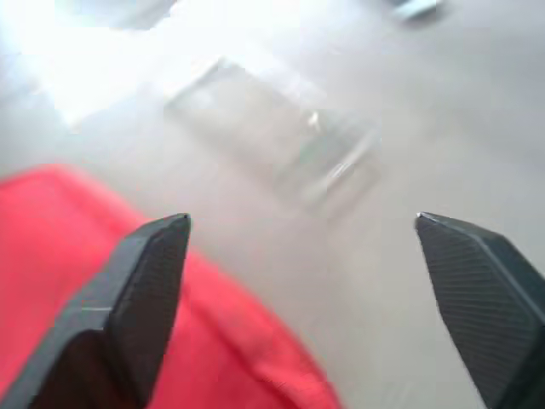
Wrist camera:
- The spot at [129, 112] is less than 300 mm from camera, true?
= yep
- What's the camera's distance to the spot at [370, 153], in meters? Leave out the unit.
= 0.206
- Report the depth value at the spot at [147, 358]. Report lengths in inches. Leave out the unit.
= 2.6
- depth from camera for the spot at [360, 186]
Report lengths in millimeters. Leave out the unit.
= 191
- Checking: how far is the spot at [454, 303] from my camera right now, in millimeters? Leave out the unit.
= 82
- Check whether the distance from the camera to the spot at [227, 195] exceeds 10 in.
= nope
